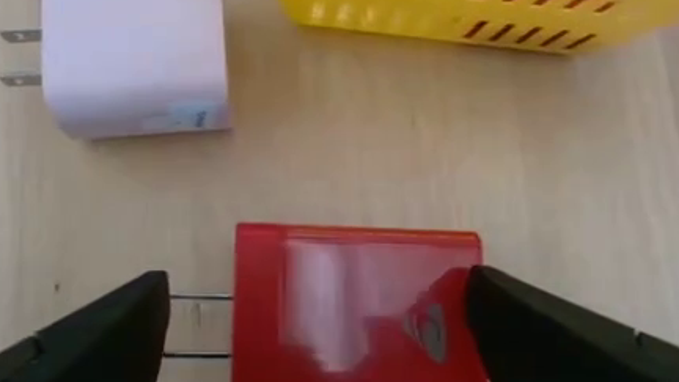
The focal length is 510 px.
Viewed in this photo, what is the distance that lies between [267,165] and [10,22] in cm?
8.2

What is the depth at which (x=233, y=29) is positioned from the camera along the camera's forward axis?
0.460ft

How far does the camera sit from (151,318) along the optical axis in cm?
9.0

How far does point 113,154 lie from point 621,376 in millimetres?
117

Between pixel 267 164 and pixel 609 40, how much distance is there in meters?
0.09

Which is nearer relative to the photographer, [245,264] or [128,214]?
[245,264]

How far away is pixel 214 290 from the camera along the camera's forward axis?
126mm

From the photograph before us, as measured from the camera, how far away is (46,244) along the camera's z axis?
122 mm

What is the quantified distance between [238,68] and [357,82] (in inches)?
1.29

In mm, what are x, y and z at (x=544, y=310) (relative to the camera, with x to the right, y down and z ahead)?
(33, 20, 87)

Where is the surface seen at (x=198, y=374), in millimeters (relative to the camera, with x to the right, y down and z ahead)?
(-35, 46, 122)

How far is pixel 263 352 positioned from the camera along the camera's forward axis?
0.326ft

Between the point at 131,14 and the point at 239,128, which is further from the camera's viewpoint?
the point at 239,128

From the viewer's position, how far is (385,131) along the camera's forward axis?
0.14m

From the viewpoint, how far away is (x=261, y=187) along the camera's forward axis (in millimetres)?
133

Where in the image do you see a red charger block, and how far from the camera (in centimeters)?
(354, 332), 10.3 centimeters

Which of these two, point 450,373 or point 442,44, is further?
point 442,44

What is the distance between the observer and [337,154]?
0.14m

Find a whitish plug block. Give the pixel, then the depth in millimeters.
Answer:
[134, 49], 108 millimeters
